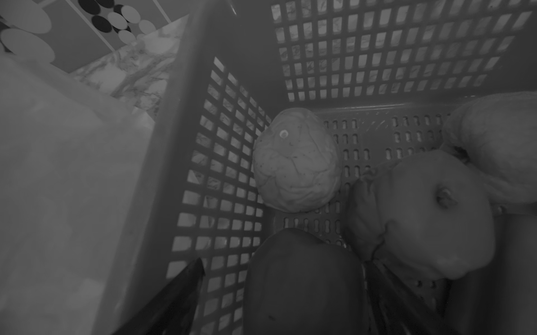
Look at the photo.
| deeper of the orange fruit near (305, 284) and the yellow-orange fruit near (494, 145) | yellow-orange fruit |
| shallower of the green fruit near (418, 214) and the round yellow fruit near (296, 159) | green fruit |
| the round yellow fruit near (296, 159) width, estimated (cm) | 5.7 |
